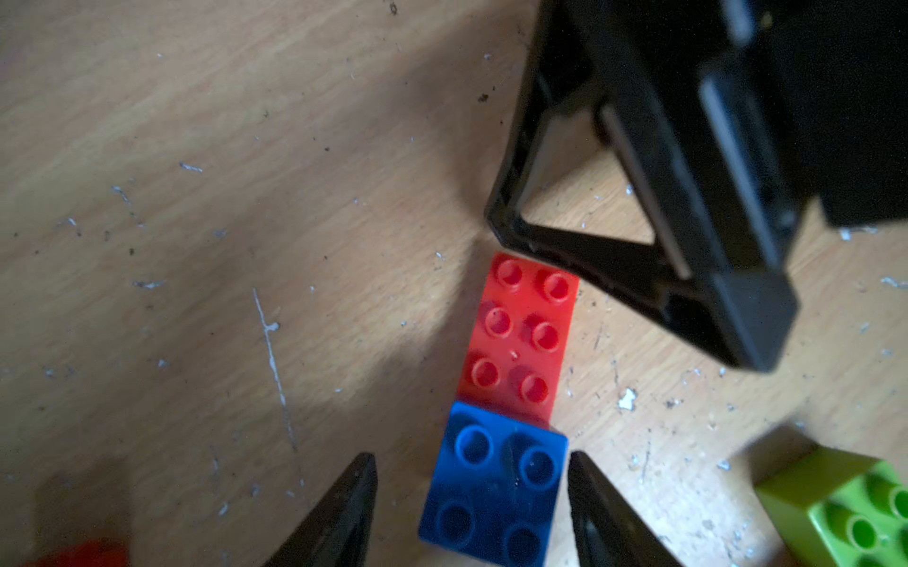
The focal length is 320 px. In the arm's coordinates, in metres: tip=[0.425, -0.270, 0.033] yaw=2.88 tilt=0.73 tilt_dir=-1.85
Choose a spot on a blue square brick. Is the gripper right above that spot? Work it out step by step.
Blue square brick: at (492, 486)
Where the gripper would land: (464, 466)
Gap right in the picture ≈ 0.008 m
Gap up in the picture ≈ -0.003 m
Picture right, in the arm's axes = (cos(yaw), sin(yaw)) = (cos(2.88), sin(2.88)) = (-0.966, 0.259)
Picture up, in the arm's axes = (-sin(yaw), cos(yaw)) = (-0.259, -0.966)
Move = gap right · picture right + gap up · picture up = 0.008 · (-0.966, 0.259) + (-0.003) · (-0.259, -0.966) = (-0.007, 0.005) m
Target = tip + move = (0.425, -0.270) + (-0.007, 0.005) = (0.418, -0.265) m
Length of the move = √((-0.007)² + 0.005²) = 0.009 m
Lined up (within 0.02 m)? 0.009 < 0.02, so yes
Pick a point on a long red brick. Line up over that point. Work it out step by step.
Long red brick: at (520, 334)
Where the gripper would land: (464, 466)
Gap right in the picture ≈ 0.019 m
Gap up in the picture ≈ 0.037 m
Picture right, in the arm's axes = (cos(yaw), sin(yaw)) = (cos(2.88), sin(2.88)) = (-0.966, 0.259)
Picture up, in the arm's axes = (-sin(yaw), cos(yaw)) = (-0.259, -0.966)
Move = gap right · picture right + gap up · picture up = 0.019 · (-0.966, 0.259) + 0.037 · (-0.259, -0.966) = (-0.028, -0.031) m
Target = tip + move = (0.425, -0.270) + (-0.028, -0.031) = (0.397, -0.301) m
Length of the move = √((-0.028)² + (-0.031)²) = 0.042 m
Lined up already (within 0.02 m)? 0.042 ≥ 0.02, so no
